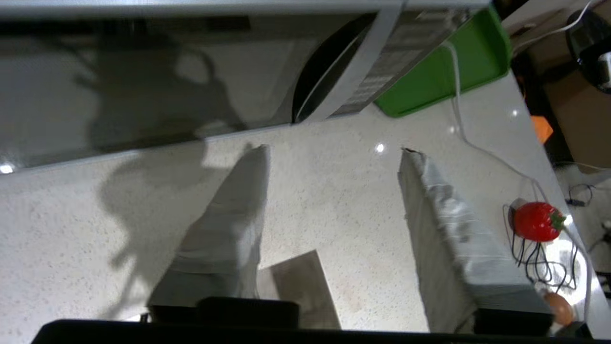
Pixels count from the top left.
Input: Can you tell how far the spot at pixel <68, 305> is from the camera (cm)?
Output: 34.8 centimeters.
Input: Can you tell how far the spot at pixel <155, 188> is from the camera (cm)?
Output: 41.1 centimeters.
Input: Can you tell how far the spot at pixel <306, 174> is from the camera (cm)?
Output: 49.3 centimeters.
Input: Can you tell how far the spot at pixel <161, 81> is from the camera (cm)?
Output: 25.2 centimeters.
Input: Can you tell how far the spot at pixel <369, 138> is from the camera (cm)?
Output: 55.4 centimeters.
Input: Can you tell how far the spot at pixel <412, 86> is from the camera (cm)?
Output: 61.1 centimeters.
Input: depth of the spot at pixel <82, 260>
[cm]
Output: 36.3 centimeters.
Input: Give an estimate of the distance between the spot at pixel <68, 305> and the spot at pixel <155, 188>. [cm]
Output: 16.2 centimeters.
